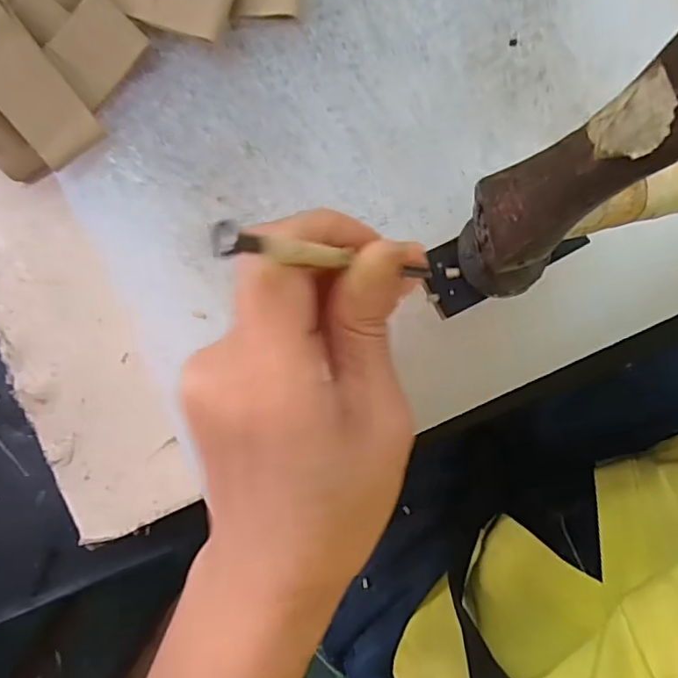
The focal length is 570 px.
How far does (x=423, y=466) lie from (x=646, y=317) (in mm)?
182

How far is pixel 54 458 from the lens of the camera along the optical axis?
271 millimetres

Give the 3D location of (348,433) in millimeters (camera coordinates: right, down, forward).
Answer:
(3, 26, 155)

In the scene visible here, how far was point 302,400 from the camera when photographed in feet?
0.47

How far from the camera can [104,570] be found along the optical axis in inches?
11.69

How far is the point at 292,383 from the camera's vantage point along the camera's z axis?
0.14 meters

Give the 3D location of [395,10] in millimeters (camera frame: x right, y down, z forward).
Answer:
(23, -133, 227)

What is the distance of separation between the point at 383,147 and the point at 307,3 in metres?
0.07

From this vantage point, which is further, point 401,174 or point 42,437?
point 42,437

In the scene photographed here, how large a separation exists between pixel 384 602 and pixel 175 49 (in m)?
0.32

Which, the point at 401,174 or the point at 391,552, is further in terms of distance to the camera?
the point at 391,552

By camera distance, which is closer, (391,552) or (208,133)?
(208,133)

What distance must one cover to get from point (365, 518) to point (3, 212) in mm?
232

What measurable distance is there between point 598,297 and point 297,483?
0.14 meters

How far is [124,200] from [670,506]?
30.3 centimetres

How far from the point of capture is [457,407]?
22.4cm

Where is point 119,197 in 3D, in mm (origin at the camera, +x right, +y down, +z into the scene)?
(-94, -61, 246)

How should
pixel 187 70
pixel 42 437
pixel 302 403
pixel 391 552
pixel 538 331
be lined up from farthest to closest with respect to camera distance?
pixel 391 552, pixel 42 437, pixel 187 70, pixel 538 331, pixel 302 403

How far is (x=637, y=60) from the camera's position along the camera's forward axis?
0.21 metres

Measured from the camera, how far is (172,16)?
0.23 m

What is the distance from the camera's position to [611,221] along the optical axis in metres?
0.14

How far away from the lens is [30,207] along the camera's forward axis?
275 millimetres

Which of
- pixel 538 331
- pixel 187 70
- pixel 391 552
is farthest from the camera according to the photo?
pixel 391 552
